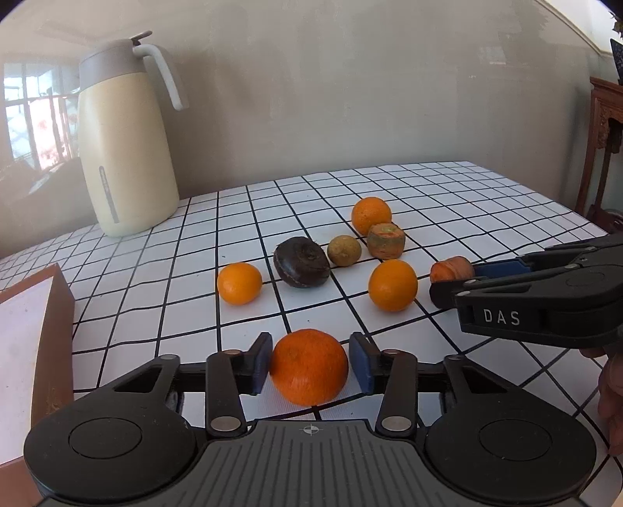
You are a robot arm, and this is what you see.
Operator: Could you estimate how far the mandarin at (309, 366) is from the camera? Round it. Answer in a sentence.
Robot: Along the camera's viewing axis, the mandarin at (309, 366) is 12cm out.
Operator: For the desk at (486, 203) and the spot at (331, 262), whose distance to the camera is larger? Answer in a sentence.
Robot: Between the desk at (486, 203) and the spot at (331, 262), the object deeper in the scene is the desk at (486, 203).
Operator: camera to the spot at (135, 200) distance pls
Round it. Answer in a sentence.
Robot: Looking through the camera, the spot at (135, 200) is about 32cm away.
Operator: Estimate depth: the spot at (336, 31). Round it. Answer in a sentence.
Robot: The spot at (336, 31) has a depth from the camera of 38cm.
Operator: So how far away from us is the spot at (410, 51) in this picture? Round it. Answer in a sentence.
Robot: The spot at (410, 51) appears at a camera distance of 43cm.
